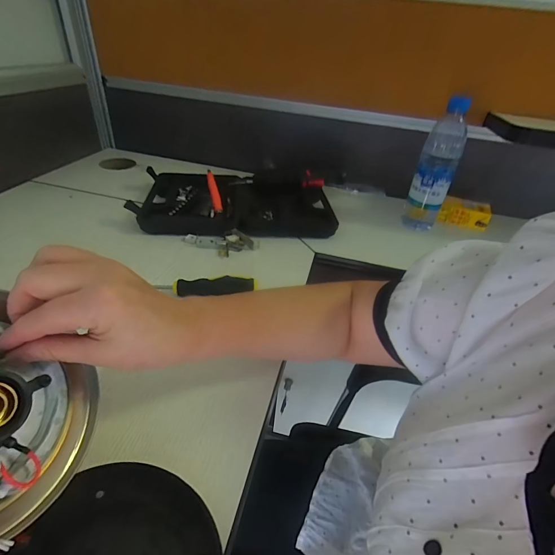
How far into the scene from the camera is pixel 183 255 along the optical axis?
1.737 feet

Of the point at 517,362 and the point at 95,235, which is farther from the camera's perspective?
the point at 95,235

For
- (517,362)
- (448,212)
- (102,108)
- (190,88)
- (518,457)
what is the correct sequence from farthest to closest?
1. (102,108)
2. (190,88)
3. (448,212)
4. (517,362)
5. (518,457)

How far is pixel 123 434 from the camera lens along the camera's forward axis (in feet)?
0.963

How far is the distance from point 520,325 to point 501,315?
0.040 ft

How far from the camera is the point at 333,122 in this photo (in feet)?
2.287

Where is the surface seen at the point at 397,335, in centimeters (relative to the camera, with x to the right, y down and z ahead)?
(10.4, 5.0, 28.8)

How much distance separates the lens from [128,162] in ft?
2.670

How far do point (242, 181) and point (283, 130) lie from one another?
0.558 ft

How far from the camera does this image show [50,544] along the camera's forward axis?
214 millimetres

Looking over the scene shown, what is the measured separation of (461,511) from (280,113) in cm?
71.2

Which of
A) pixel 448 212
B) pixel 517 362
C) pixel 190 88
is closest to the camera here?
pixel 517 362

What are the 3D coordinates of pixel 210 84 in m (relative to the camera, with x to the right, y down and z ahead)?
(-0.140, -0.399, 0.690)

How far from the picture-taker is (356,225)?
0.643 m

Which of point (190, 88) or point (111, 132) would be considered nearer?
point (190, 88)

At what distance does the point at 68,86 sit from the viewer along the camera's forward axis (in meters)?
0.748

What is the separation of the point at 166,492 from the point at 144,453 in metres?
0.038

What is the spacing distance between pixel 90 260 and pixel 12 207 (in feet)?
1.654

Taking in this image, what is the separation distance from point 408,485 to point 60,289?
269 mm

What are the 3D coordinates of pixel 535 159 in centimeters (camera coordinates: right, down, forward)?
(50.5, -23.0, 65.2)

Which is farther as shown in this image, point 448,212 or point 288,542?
point 448,212

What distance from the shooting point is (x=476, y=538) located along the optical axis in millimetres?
199

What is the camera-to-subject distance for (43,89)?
70.1 cm
